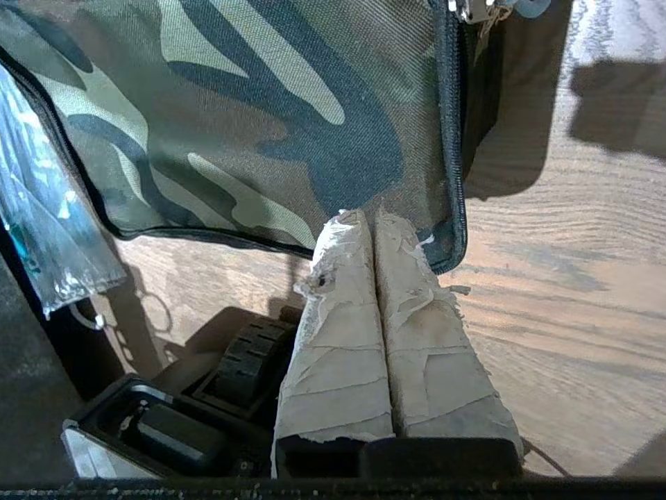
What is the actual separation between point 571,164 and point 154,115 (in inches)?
11.87

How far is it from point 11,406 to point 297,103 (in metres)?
0.809

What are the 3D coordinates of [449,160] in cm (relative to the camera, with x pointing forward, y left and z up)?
(20.4, -5.3, 4.0)

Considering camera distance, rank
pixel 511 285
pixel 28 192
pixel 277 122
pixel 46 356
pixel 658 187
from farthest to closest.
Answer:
pixel 46 356 > pixel 28 192 > pixel 511 285 > pixel 658 187 > pixel 277 122

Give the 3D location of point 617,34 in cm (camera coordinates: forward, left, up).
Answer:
(29.0, -18.6, 14.0)

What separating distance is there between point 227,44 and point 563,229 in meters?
0.299

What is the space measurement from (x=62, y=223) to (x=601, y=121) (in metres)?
0.667

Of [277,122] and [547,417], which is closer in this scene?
[277,122]

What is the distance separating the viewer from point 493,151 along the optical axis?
0.366 metres

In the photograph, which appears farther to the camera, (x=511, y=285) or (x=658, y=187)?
(x=511, y=285)

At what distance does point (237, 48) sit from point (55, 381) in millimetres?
827

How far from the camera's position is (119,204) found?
0.354 metres

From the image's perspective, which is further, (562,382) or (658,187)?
(562,382)

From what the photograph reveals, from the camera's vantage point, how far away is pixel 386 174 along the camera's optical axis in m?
0.224

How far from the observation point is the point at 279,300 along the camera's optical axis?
0.576 metres

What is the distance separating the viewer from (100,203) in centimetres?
36.1

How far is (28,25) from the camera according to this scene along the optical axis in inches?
10.49

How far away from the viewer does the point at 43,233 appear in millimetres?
631

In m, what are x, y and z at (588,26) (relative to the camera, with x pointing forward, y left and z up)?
(0.295, -0.170, 0.148)

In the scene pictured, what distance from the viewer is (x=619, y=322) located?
38.4cm

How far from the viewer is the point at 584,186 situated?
34.5 centimetres

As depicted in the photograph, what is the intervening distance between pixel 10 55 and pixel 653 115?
43.4 cm

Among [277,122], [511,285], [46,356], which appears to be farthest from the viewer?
[46,356]
